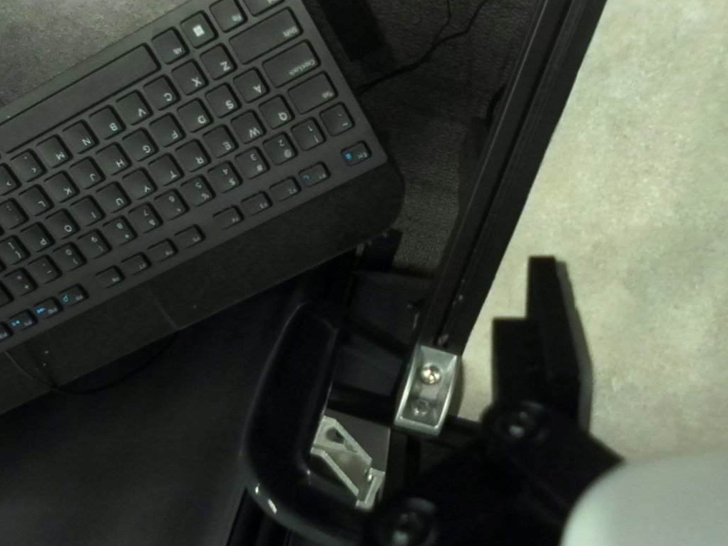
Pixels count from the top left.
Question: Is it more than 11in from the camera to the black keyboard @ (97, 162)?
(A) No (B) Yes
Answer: (B) Yes

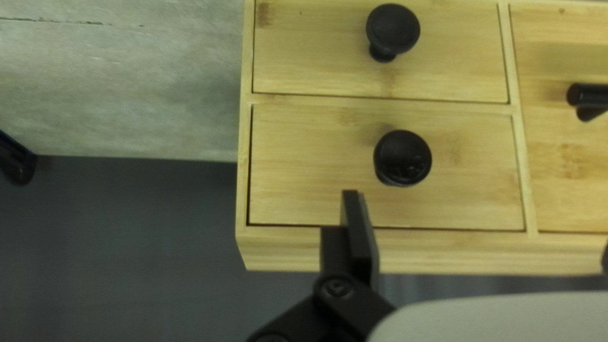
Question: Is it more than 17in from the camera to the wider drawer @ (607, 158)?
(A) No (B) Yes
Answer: (A) No

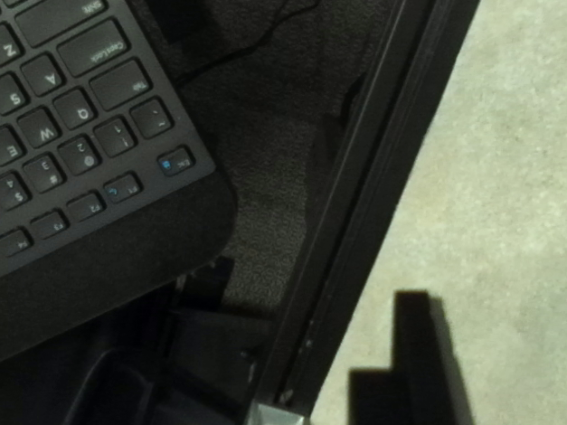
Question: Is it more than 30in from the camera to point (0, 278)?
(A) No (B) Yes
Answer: (A) No

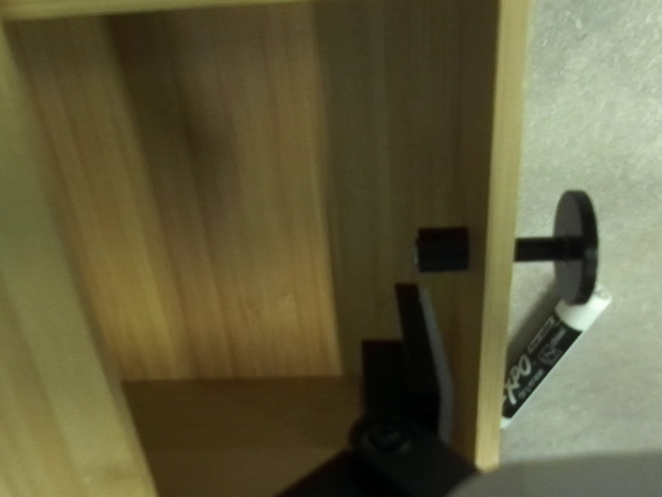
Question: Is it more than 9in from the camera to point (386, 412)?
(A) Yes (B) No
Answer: (B) No

